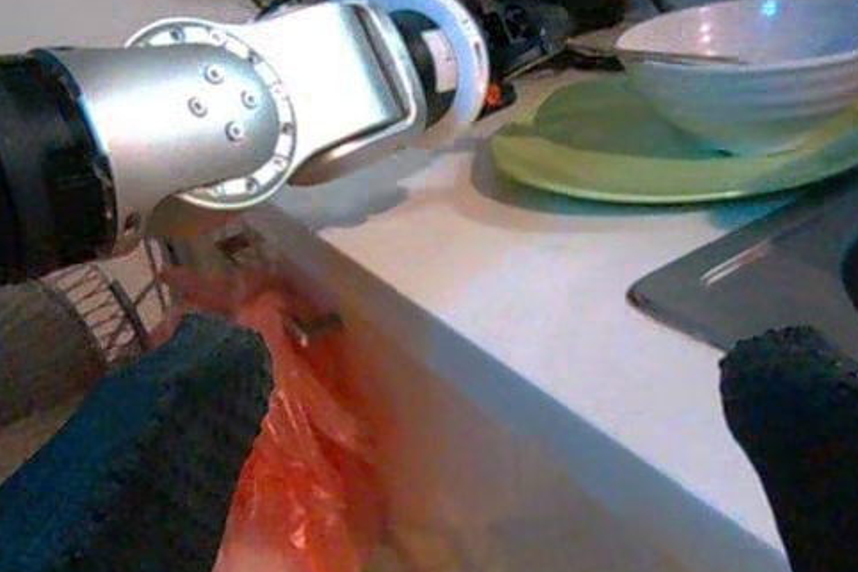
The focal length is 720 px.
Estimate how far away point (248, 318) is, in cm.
48.0
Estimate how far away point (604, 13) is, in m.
0.77
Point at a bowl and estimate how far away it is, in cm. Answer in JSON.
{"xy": [835, 29], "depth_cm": 42.5}
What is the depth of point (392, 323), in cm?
36.0
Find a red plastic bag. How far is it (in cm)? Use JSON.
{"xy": [305, 515], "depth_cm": 45.3}
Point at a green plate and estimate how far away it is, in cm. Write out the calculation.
Pixel: (593, 145)
Endpoints: (510, 125), (847, 170)
Apparent size = sqrt((847 - 510)^2 + (170 - 125)^2) = 340 px
Real size ≈ 21.3 cm
Distance = focal length * real size / apparent size = 720 * 21.3 / 340 = 45.1 cm
